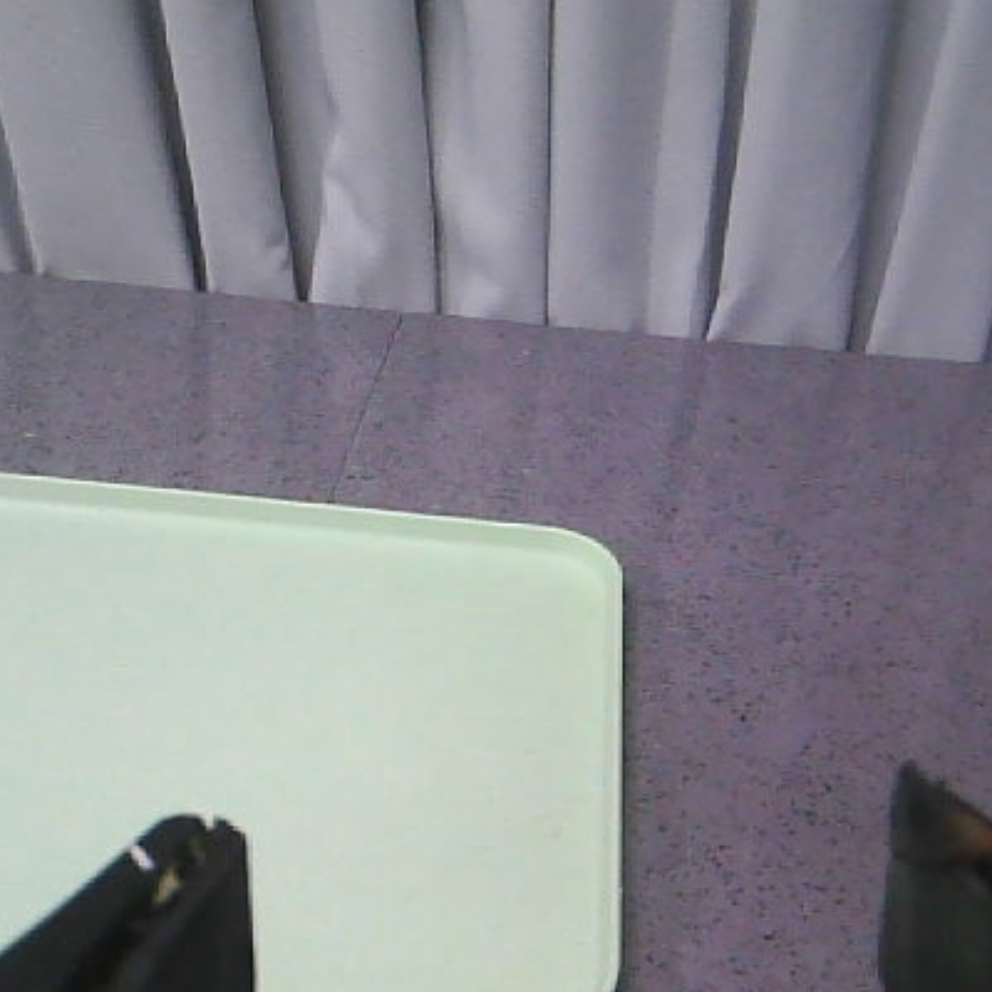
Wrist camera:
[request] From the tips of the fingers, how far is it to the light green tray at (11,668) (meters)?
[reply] 0.391
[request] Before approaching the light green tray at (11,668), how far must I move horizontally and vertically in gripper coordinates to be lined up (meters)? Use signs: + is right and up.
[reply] (-0.199, -0.126)
